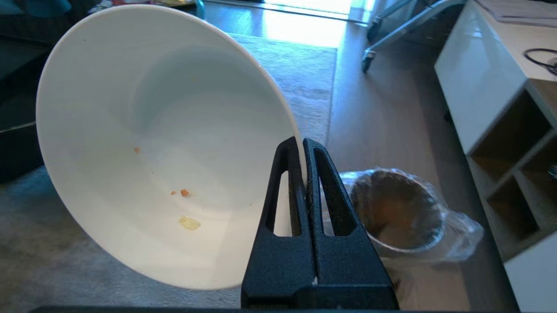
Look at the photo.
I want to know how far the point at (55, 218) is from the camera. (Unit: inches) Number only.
33.9
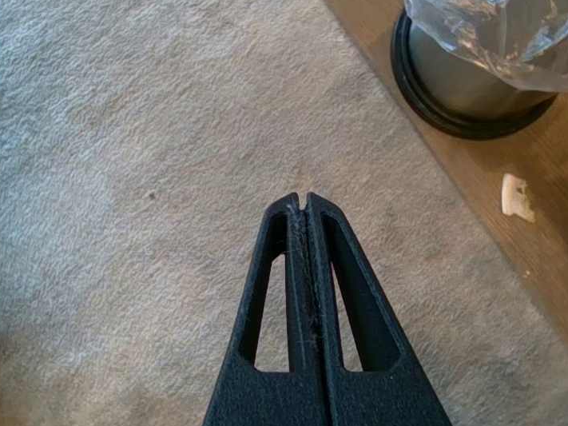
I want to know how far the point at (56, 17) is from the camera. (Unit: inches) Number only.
27.3
